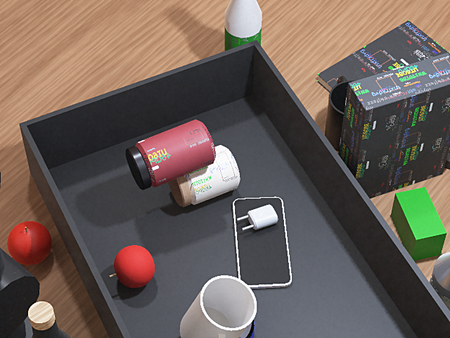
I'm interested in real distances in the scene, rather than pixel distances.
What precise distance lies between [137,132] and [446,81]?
1.664 feet

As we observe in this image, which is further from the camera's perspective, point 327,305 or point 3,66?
point 3,66

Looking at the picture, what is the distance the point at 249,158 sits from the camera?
67.95 inches

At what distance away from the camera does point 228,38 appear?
1.752m

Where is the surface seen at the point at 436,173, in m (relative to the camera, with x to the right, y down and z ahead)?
(0.334, 0.007, 1.702)

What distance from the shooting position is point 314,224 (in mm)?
1646

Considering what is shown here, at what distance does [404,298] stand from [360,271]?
0.317ft

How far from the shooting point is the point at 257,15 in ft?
5.643

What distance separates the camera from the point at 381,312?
5.093ft

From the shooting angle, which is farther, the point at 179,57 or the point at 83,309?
the point at 179,57

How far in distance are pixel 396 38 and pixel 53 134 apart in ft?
2.050

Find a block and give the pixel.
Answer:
[418,223]

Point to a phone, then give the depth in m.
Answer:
(261, 246), 1.612 m

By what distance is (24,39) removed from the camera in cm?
189.4

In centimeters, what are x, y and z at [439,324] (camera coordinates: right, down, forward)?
(28.7, 20.7, 144.1)

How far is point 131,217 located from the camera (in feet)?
5.426

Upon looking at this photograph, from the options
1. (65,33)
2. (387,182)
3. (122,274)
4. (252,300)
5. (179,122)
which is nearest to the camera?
(252,300)

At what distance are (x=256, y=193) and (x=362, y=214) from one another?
19.8 centimetres

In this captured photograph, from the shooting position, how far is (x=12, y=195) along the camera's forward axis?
5.523ft
